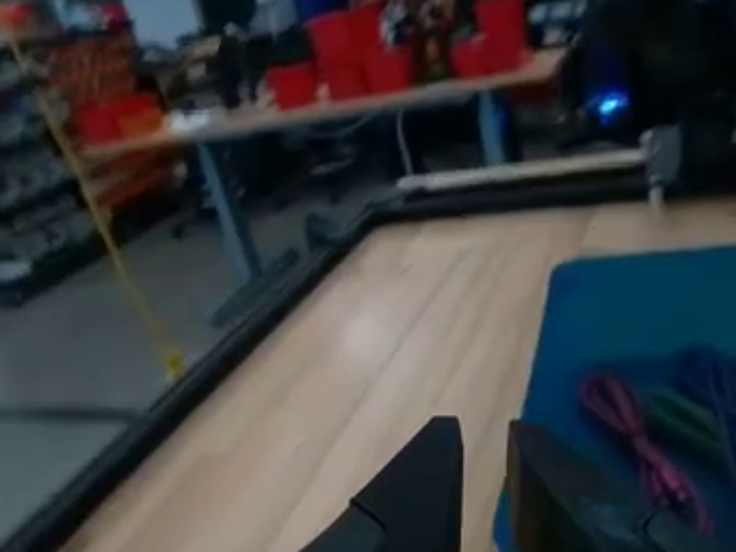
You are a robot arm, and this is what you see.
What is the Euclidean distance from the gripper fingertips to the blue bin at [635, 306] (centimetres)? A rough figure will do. 33 cm
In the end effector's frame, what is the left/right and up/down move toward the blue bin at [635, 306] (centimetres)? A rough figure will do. 11 cm to the right, 7 cm down
